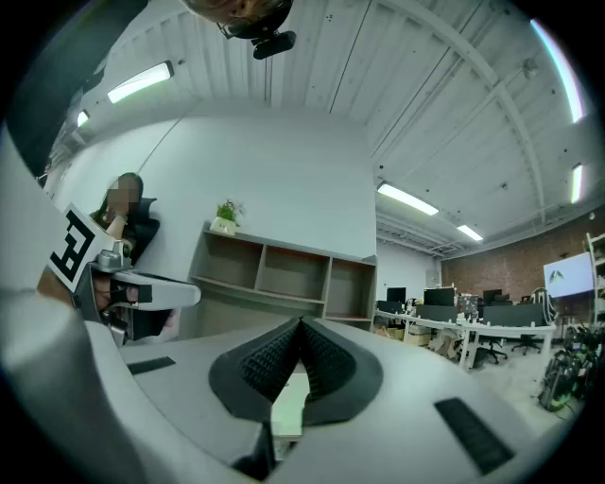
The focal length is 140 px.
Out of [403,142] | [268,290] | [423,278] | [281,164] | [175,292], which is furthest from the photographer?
[423,278]

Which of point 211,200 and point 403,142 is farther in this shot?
point 403,142

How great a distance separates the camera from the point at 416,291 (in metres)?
3.996

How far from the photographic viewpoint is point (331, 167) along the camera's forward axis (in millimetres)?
1008

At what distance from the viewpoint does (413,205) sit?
1936mm

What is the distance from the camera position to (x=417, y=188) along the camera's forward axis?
2130mm

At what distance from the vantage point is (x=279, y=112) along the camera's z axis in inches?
44.28

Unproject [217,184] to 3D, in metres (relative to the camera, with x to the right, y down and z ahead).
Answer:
(-0.548, -0.388, 0.806)

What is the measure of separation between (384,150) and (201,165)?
2.194m

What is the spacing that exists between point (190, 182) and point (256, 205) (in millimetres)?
522

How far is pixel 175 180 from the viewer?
763mm

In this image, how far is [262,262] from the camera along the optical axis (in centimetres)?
60.3

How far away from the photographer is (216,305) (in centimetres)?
62.3

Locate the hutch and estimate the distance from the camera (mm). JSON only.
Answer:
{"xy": [283, 275], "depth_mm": 729}

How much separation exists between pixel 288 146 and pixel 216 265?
0.997 metres

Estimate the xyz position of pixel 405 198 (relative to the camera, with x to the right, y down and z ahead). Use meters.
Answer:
(1.569, -0.700, 1.858)

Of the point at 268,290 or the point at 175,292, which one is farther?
the point at 268,290

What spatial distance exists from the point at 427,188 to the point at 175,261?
351.0cm
